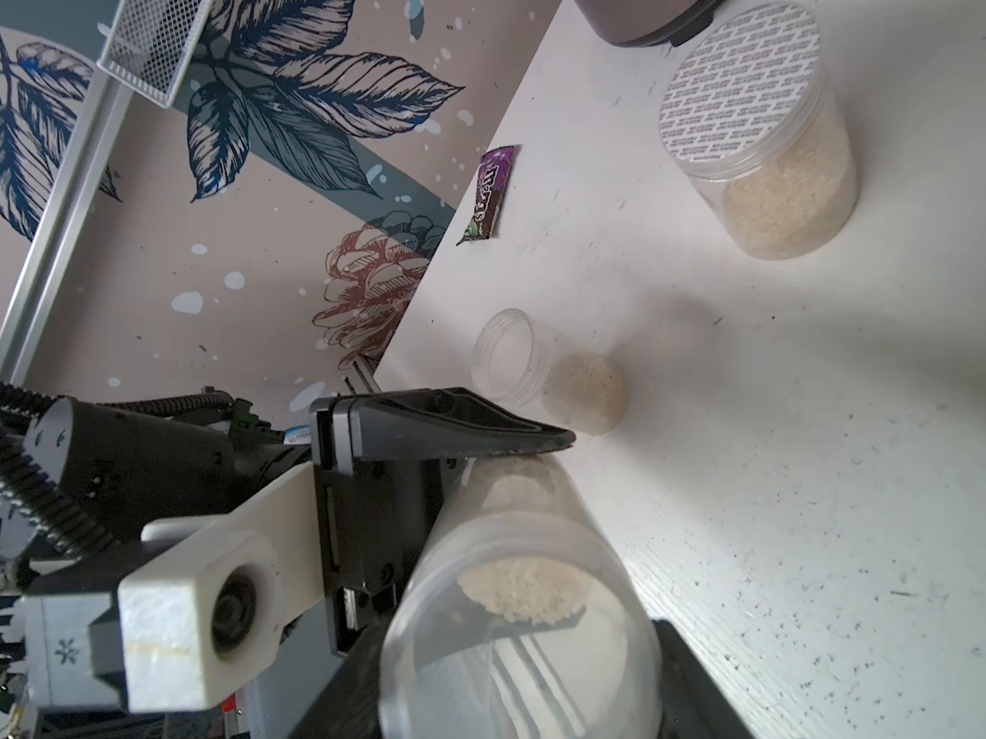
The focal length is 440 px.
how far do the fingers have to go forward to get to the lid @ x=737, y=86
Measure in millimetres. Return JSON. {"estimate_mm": 215}
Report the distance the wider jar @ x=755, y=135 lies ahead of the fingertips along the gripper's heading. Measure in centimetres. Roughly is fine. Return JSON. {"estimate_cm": 19}
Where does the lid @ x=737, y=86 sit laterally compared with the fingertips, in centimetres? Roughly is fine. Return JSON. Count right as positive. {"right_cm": 11}
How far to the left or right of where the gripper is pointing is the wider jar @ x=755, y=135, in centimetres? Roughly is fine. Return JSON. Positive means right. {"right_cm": 12}
